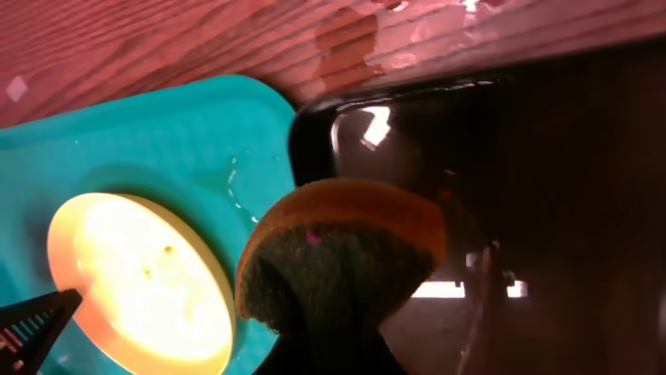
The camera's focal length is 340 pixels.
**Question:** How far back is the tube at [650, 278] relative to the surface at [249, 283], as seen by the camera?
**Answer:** I don't see the tube anywhere in the frame.

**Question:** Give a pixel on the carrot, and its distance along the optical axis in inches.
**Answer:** I don't see any carrot in this image.

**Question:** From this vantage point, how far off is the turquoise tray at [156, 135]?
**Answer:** about 9.5 inches

